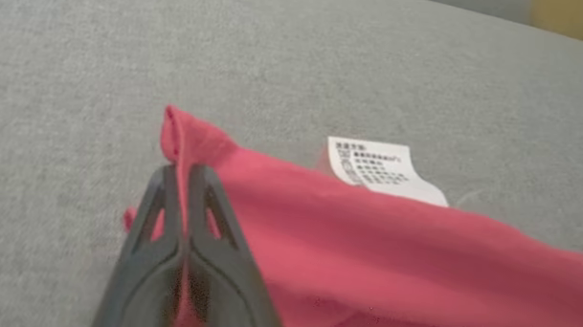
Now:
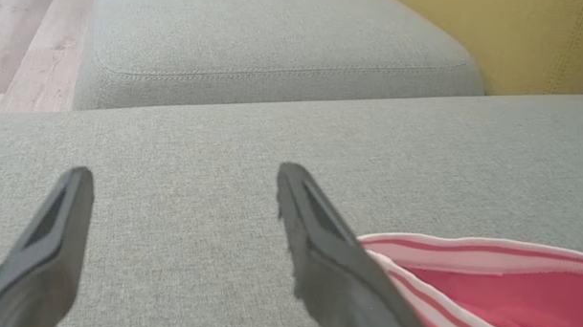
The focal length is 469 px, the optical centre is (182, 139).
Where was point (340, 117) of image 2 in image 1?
[435, 19]
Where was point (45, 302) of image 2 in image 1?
on the gripper
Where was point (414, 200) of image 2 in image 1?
[543, 151]
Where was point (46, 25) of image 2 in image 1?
out of view
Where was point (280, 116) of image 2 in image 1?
out of view
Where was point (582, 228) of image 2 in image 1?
out of view
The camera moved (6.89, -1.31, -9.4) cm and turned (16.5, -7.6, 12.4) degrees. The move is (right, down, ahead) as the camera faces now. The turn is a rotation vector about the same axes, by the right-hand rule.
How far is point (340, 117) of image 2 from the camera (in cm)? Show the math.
Match in image 1: (435, 19)
Lens distortion: small
Corrected for the turn = (435, 19) rotated by (-16.5, 7.6, -12.4) degrees = (487, 92)
Parallax in x = 487 - 340 = 147 px
Pixels from centre = 487 - 182 = 305 px
Depth = (focal length · move right - pixels from centre · move ahead) / parallax = (469 · 6.89 - 305 · (-9.4)) / 147 = (3231.41 - (-2867)) / 147 = 6098.41 / 147 = 41.5 cm
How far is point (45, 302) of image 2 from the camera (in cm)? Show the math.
Match in image 1: it moves with the camera, so can't triangulate
Estimated depth ≈ 7.3 cm
